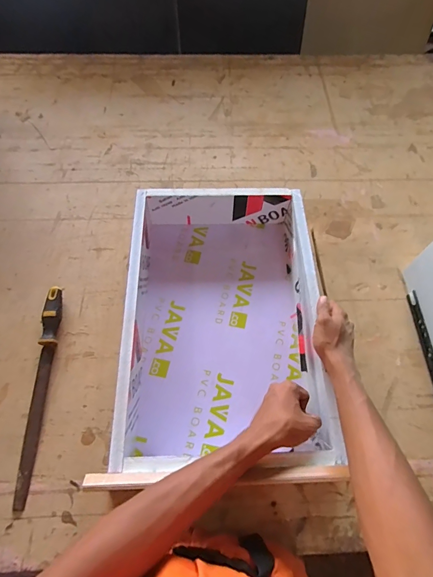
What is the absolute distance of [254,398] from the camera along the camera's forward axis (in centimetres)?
60.3

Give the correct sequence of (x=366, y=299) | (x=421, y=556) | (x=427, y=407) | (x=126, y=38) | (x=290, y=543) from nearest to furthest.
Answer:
1. (x=421, y=556)
2. (x=290, y=543)
3. (x=427, y=407)
4. (x=366, y=299)
5. (x=126, y=38)

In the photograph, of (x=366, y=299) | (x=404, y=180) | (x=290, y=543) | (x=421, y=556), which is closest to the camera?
(x=421, y=556)

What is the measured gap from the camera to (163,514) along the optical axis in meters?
0.363

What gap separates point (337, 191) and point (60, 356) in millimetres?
710

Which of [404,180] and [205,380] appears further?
[404,180]

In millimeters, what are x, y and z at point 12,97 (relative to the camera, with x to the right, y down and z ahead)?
(-557, -520, 952)

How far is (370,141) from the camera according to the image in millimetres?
925

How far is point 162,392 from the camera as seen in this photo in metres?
0.599

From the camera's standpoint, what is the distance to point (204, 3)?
52.92 inches

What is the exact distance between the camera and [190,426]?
577 millimetres

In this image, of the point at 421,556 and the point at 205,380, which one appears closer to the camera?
the point at 421,556

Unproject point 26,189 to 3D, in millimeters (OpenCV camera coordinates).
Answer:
(-439, -228, 806)

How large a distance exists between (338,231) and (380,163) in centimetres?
25.8

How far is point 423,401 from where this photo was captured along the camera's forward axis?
2.071 feet

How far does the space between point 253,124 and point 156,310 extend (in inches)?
23.45

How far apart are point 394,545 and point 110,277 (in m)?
0.610

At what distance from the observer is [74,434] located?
58.9 cm

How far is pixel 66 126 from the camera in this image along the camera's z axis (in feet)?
2.961

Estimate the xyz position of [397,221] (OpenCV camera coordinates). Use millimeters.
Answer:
(422, -155, 811)

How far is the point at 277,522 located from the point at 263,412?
7.96 inches

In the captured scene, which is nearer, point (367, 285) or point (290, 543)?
point (290, 543)

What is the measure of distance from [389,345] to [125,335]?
19.53 inches
